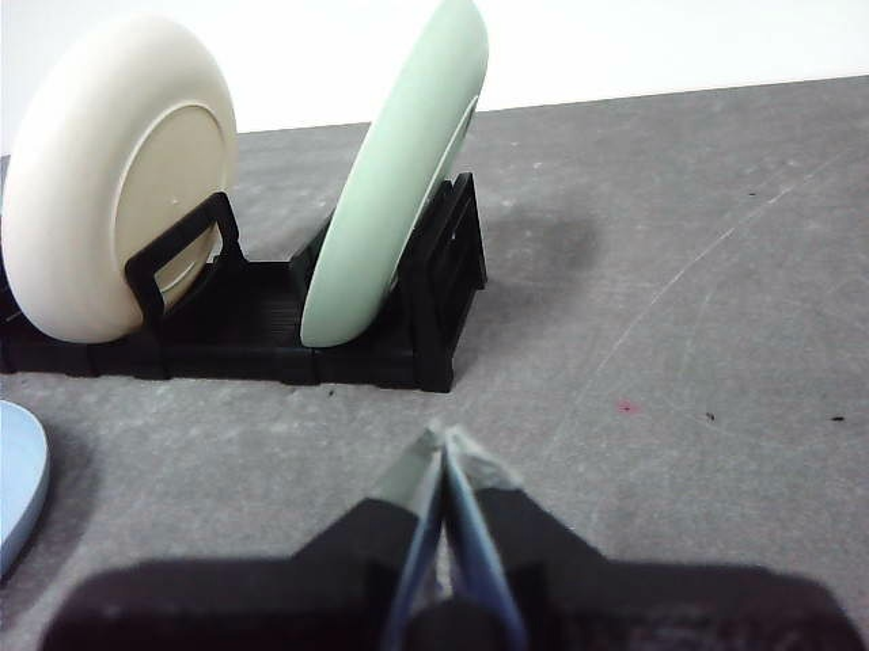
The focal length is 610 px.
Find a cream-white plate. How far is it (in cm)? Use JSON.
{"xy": [117, 176], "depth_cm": 30.9}
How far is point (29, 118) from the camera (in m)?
0.273
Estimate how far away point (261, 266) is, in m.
0.452
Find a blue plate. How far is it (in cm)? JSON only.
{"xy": [15, 482], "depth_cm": 30.7}
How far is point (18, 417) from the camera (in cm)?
32.9
